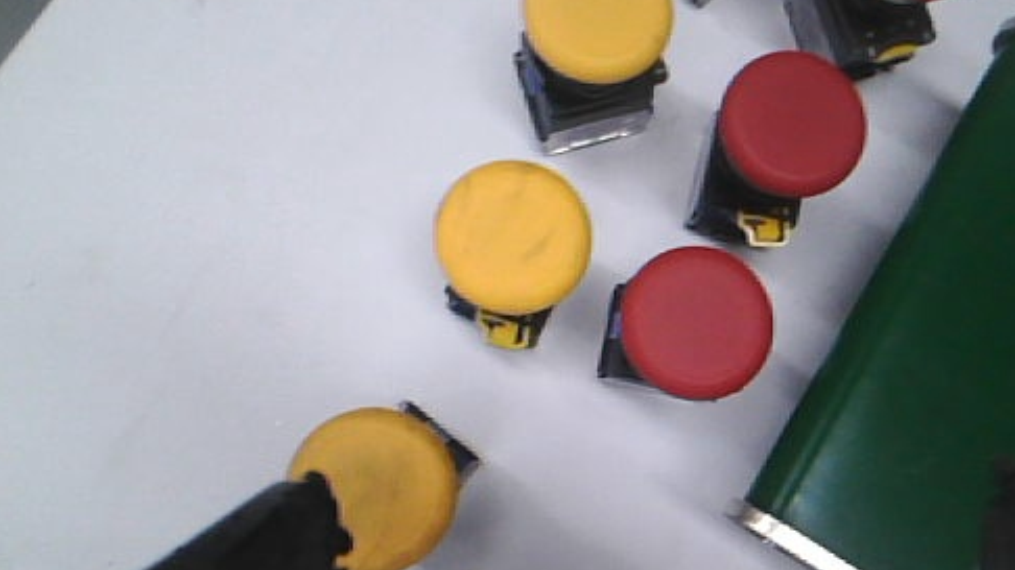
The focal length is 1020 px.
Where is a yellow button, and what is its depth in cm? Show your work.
Position in the image: (376, 487)
Edge pixels: (342, 415), (422, 554)
Size in pixels = √((422 - 342)² + (554 - 415)²) = 160 px
Actual size ≈ 3.7 cm
Depth = focal length · actual size / size in pixels = 1020 · 3.7 / 160 = 23.6 cm
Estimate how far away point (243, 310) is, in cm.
30.9
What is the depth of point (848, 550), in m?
0.251
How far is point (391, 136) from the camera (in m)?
0.322
